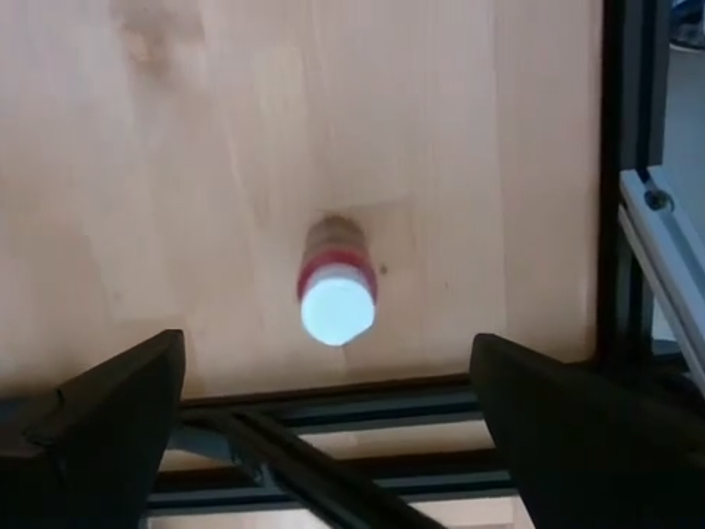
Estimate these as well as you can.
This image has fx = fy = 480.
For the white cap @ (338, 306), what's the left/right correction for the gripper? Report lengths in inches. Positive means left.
-0.4
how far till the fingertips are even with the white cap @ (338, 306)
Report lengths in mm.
62
